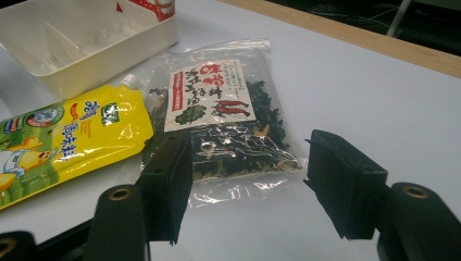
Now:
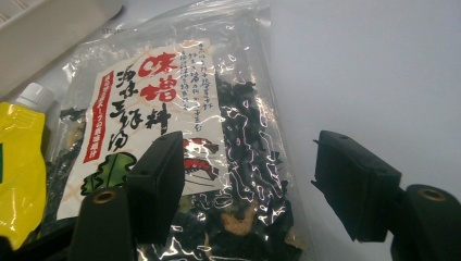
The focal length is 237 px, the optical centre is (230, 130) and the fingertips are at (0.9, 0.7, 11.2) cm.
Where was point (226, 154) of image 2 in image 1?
[253, 108]
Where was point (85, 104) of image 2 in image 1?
[165, 86]
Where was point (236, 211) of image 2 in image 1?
[259, 129]
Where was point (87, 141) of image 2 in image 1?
[171, 103]
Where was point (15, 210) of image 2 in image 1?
[132, 132]
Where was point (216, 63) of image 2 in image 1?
[244, 71]
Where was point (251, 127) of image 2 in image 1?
[264, 100]
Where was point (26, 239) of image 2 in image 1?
[144, 142]
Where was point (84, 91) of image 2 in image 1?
[163, 80]
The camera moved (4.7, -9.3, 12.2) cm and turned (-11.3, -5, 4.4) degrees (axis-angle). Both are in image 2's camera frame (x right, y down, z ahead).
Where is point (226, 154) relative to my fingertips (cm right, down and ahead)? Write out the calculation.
Same point in image 1: (253, 108)
Lens distortion: small
With the camera's turn undone = (253, 108) rotated by (11.3, 5, -4.4) degrees = (272, 56)
Shift in y = 56 - 154 = -98 px
Pixels from centre = 56 - 130 = -74 px
Depth = (focal length · move down - pixels from centre · move ahead) / shift = (237 · (-9.3) - (-74) · 12.2) / (-98) = (-2204.1 - (-902.8)) / (-98) = -1301.3 / (-98) = 13.3 cm
Right of the camera = (x - centre x) · depth / focal length = (226 - 230) · 13.3 / 237 = -0.2 cm
Down from the camera = (y - centre y) · depth / focal length = (154 - 130) · 13.3 / 237 = 1.3 cm
Offset = (right, down, depth) - fingertips = (-0.2, 1.3, 13.3) - (0.9, 0.7, 11.2) = (-1.1, 0.6, 2.1) cm
Would the fingertips close on that exact spot? no
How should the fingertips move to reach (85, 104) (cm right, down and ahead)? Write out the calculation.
Same point in image 1: (165, 86)
Lens distortion: small
With the camera's turn undone = (165, 86) rotated by (11.3, 5, -4.4) degrees = (179, 41)
Shift in x = 179 - 85 = 94 px
Pixels from centre = 179 - 230 = -51 px
Depth = (focal length · move right - pixels from centre · move ahead) / shift = (237 · 4.7 - (-51) · 12.2) / 94 = (1113.9 - (-622.2)) / 94 = 1736.1 / 94 = 18.5 cm
Right of the camera = (x - centre x) · depth / focal length = (85 - 230) · 18.5 / 237 = -11.3 cm
Down from the camera = (y - centre y) · depth / focal length = (104 - 130) · 18.5 / 237 = -2.0 cm
Offset = (right, down, depth) - fingertips = (-11.3, -2.0, 18.5) - (0.9, 0.7, 11.2) = (-12.2, -2.7, 7.3) cm
Would the fingertips close on that exact spot? no
